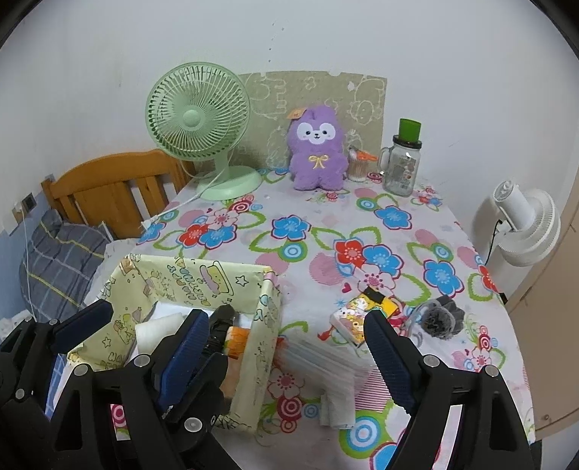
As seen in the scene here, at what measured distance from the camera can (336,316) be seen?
26.1cm

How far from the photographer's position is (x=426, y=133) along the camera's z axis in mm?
547

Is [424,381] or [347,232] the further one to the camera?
[347,232]

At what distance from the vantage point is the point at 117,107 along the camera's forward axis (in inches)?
20.92

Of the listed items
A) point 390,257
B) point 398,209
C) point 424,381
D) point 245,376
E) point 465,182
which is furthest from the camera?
point 465,182

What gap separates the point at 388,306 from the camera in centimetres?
26.6

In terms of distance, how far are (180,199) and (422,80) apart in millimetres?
722

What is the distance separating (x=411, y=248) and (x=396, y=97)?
419mm

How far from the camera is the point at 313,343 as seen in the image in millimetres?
252

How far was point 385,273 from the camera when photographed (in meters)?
0.339

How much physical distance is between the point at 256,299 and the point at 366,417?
0.182 metres

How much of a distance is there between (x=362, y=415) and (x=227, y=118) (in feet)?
1.644

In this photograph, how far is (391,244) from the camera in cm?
39.1

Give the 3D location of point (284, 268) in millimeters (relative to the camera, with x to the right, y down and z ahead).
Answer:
(-8, 51, 356)

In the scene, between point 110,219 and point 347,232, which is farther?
point 110,219

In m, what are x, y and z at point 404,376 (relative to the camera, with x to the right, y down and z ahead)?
(0.041, 0.049, 0.064)

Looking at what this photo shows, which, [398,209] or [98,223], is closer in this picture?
[398,209]

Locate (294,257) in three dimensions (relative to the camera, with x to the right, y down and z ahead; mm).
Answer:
(8, 36, 374)

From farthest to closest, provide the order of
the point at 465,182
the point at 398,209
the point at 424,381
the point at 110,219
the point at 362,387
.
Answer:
the point at 110,219 → the point at 465,182 → the point at 398,209 → the point at 362,387 → the point at 424,381

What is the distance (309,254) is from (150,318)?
0.265 meters

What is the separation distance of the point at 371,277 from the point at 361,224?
0.445 ft

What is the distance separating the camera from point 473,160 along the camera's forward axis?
558 mm

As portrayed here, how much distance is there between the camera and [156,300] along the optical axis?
0.289 meters
